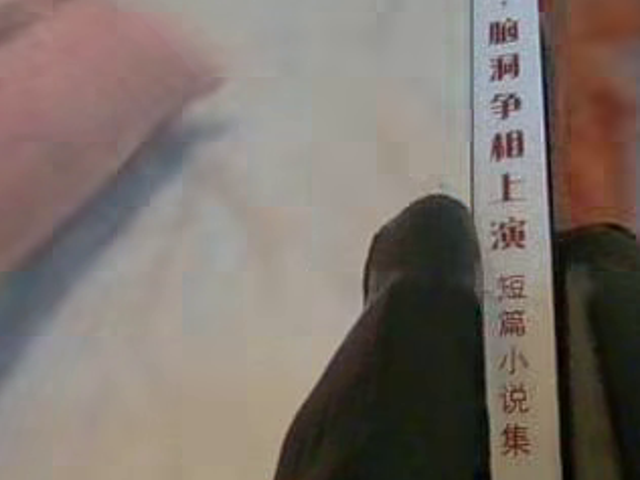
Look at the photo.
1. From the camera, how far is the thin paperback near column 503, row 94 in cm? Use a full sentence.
From the viewpoint of this photo, the thin paperback near column 503, row 94 is 9.4 cm away.
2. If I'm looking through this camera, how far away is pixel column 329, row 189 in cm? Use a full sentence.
The z-distance from the camera to pixel column 329, row 189 is 44.8 cm.
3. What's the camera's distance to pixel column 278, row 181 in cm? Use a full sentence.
Measured from the camera, pixel column 278, row 181 is 45.5 cm away.
